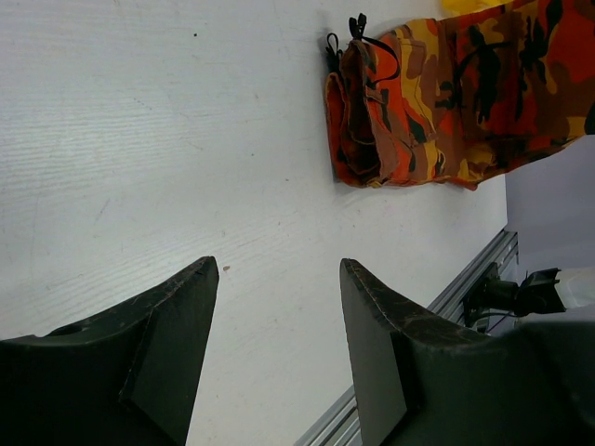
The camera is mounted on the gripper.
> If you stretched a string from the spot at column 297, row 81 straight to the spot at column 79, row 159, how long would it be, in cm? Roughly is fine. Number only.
22
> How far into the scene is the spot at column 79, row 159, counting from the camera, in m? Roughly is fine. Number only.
0.22
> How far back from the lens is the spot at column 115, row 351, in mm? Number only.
65
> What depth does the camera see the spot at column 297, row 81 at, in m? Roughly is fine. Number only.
0.36
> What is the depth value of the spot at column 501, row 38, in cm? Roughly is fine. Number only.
51
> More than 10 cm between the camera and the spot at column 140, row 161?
yes
